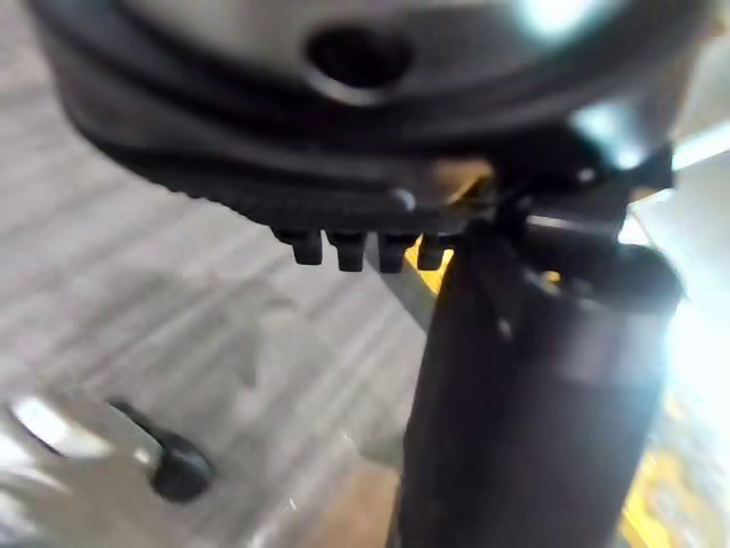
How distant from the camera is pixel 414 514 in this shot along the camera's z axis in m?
0.070

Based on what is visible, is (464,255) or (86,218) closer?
(464,255)

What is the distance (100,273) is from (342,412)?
476mm

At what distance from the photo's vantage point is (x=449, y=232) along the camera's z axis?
0.065 metres

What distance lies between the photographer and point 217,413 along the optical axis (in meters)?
0.564

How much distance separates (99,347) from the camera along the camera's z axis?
0.509 meters

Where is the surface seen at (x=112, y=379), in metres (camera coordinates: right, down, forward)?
(-0.402, 0.132, 0.507)

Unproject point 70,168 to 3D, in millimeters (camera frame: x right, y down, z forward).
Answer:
(-499, -198, 540)

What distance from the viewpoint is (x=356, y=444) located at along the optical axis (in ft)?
2.214

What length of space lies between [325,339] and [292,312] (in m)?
0.087

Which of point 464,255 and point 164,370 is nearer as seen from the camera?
point 464,255

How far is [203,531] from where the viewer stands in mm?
519

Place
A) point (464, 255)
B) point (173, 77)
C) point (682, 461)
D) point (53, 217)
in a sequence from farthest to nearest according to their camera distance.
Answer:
point (682, 461) → point (53, 217) → point (464, 255) → point (173, 77)

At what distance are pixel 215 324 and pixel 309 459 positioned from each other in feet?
0.978

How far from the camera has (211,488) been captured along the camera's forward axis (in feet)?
1.766

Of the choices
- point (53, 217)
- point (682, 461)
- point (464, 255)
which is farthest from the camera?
point (682, 461)

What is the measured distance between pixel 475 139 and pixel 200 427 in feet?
2.080

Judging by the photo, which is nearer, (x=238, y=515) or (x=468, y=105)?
(x=468, y=105)

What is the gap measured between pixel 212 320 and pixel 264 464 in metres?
0.264

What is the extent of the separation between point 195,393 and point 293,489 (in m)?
0.239

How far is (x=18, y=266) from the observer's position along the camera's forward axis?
484mm

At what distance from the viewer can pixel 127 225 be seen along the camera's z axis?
1.846 feet

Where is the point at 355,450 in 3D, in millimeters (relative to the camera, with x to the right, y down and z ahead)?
(-48, 314, 671)
